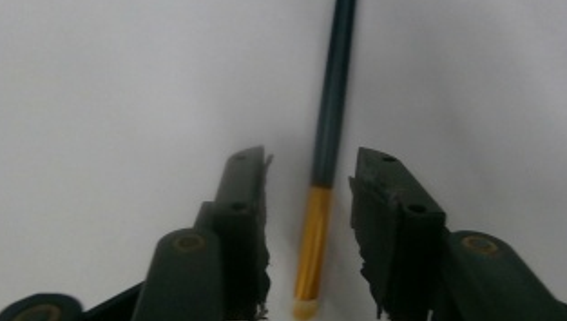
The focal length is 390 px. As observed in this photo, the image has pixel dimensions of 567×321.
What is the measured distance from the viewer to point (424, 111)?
0.131m

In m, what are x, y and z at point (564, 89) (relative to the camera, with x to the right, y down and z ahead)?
(0.092, -0.023, 0.132)

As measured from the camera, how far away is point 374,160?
9.3 centimetres

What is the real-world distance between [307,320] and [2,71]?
0.133m

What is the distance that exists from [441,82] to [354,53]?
0.099 feet

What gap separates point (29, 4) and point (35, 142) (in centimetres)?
4.7

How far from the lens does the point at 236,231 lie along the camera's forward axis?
0.248ft

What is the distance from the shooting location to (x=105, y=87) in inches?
5.12

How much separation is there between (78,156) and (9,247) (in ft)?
0.129

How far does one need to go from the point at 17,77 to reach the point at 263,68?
0.084 m

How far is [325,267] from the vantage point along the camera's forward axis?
131mm

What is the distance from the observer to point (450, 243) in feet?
0.231

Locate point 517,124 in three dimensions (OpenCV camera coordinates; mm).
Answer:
(77, -12, 132)

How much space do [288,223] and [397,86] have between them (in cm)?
5.8

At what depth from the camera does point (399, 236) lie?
72mm

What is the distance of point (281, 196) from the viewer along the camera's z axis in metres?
0.131

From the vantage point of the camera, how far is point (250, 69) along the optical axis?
5.14 inches

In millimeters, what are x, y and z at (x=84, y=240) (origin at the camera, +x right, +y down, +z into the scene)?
(-68, 27, 130)
